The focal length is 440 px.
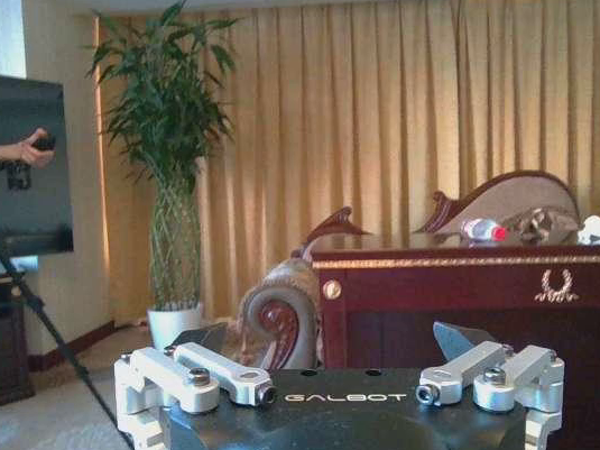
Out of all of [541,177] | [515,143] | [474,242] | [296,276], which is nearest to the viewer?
[474,242]

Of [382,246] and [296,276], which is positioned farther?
[296,276]

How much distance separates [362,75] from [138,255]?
6.987 feet

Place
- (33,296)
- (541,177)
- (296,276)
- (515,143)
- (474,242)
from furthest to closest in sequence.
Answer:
(515,143) → (541,177) → (296,276) → (33,296) → (474,242)

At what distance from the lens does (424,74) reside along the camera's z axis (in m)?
3.132

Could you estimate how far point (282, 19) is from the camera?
126.43 inches

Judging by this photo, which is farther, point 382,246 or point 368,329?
point 368,329

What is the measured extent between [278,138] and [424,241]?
2.182 metres

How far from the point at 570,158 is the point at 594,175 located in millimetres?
220

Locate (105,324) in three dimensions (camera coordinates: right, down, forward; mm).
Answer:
(-1445, 743, 3291)

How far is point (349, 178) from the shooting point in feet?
10.570

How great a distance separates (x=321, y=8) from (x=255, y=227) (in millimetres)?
1662

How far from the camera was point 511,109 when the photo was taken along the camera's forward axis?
3.126 meters

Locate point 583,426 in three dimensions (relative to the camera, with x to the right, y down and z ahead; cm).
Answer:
(95.8, 68.2, 144.9)

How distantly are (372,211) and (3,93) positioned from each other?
7.653 ft

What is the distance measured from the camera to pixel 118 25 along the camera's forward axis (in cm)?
319.9

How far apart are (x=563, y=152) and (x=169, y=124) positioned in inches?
105.92

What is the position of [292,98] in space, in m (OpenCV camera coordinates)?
(-0.057, -0.929, 3.231)

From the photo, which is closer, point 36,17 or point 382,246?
point 382,246

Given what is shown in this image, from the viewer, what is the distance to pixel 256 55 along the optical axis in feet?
10.627

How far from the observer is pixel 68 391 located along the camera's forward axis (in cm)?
232.7

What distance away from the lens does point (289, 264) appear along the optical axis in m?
2.398

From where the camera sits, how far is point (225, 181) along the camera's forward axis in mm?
3305
